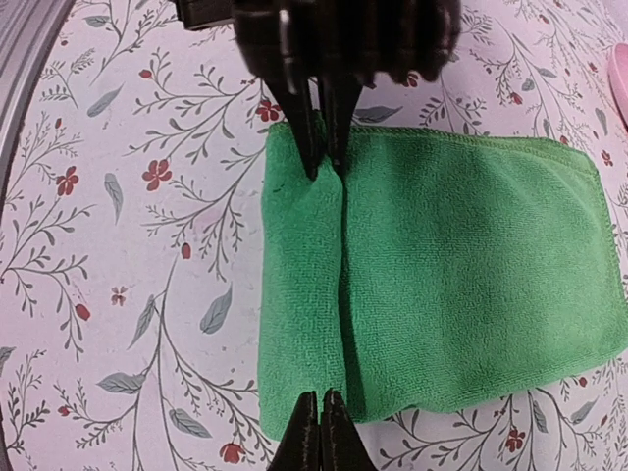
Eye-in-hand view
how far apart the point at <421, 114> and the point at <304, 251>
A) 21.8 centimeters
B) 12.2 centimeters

B

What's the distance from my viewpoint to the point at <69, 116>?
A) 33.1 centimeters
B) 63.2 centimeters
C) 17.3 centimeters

C

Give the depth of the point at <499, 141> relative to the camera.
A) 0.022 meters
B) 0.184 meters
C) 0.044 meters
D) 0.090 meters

B

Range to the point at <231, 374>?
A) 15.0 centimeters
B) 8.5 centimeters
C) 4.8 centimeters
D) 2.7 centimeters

A

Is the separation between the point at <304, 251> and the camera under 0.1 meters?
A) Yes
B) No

B

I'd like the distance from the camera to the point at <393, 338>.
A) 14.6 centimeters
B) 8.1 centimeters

A

